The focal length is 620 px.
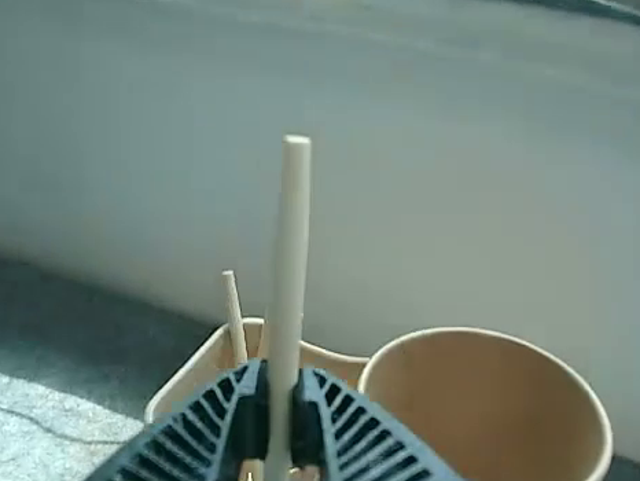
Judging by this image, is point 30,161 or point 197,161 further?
point 30,161

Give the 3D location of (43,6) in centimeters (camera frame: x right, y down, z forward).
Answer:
(-17.8, -15.1, 40.5)

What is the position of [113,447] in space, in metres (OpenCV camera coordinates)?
(-0.131, 0.131, 0.390)

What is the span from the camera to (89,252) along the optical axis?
51.8 centimetres

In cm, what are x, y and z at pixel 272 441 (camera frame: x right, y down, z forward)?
(-1.0, 4.1, 12.5)

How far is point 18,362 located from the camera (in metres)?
0.45

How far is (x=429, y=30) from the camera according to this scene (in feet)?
1.01

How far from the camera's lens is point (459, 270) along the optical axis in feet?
1.30

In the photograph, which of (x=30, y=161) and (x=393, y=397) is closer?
(x=393, y=397)

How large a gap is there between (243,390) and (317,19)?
25.2 centimetres

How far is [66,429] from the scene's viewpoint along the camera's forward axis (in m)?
0.40

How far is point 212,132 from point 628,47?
0.25 meters

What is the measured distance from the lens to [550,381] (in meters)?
0.20

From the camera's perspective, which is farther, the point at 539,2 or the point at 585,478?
the point at 539,2

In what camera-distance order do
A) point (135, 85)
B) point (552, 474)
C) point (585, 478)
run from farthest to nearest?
point (135, 85) > point (552, 474) > point (585, 478)

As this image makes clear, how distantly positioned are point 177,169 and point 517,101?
0.24 metres

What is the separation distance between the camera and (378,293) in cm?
42.9

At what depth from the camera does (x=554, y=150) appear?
332 millimetres

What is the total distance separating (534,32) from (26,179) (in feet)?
1.31

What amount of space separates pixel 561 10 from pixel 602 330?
0.20 metres

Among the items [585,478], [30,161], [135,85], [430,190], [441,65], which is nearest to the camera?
[585,478]

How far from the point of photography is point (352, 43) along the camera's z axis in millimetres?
338

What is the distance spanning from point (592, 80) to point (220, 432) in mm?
264
